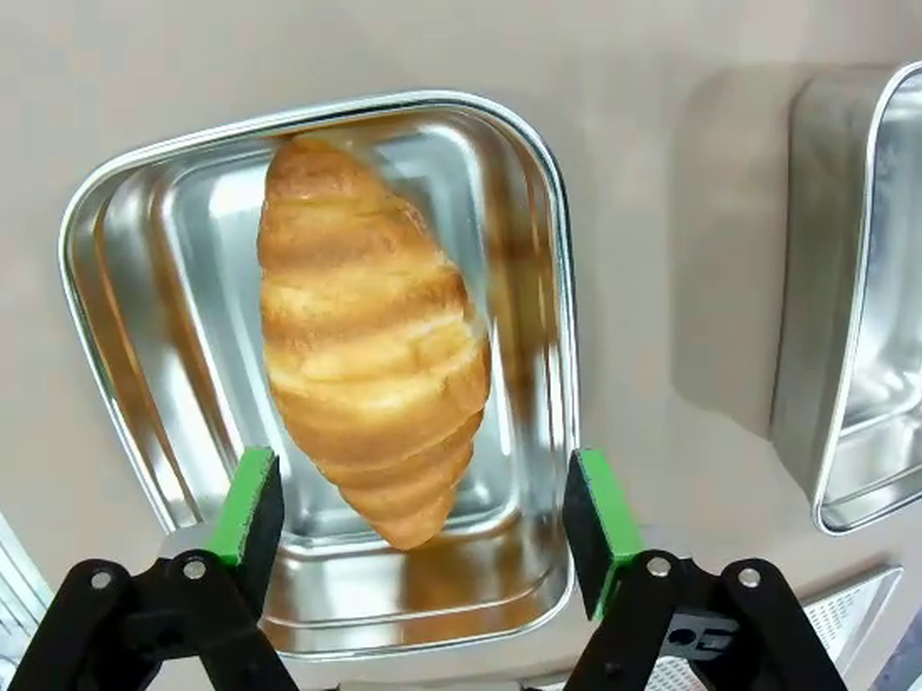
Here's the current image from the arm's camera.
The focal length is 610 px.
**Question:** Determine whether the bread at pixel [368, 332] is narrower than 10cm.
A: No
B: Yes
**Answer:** B

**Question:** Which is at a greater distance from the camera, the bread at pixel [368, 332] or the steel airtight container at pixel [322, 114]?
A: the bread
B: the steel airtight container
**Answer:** A

